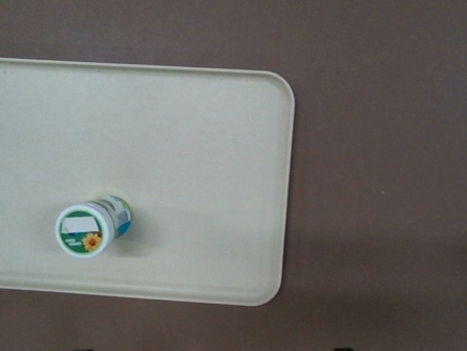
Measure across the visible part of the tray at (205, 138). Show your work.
Real size: about 27.2 cm
Edge pixels: (113, 295), (124, 65)
Size in the image = sqrt((124 - 113)^2 + (295 - 65)^2) = 230 px
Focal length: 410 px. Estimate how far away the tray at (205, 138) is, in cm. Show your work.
Distance = focal length * real size / size in the image = 410 * 27.2 / 230 = 48.5 cm
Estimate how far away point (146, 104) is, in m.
0.46
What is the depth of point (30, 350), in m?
0.52
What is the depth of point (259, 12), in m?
0.44
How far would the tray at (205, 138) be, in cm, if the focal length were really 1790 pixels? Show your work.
Distance = focal length * real size / size in the image = 1790 * 27.2 / 230 = 211.7 cm
